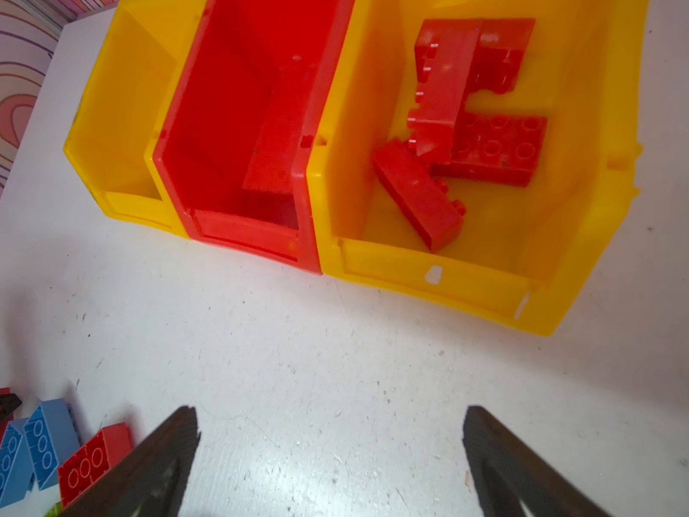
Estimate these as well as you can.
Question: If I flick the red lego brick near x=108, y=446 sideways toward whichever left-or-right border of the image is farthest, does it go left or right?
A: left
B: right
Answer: B

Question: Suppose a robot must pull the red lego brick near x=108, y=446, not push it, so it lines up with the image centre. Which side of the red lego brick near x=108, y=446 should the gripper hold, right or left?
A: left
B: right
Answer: B

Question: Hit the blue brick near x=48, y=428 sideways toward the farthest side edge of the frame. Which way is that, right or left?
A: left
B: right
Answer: B

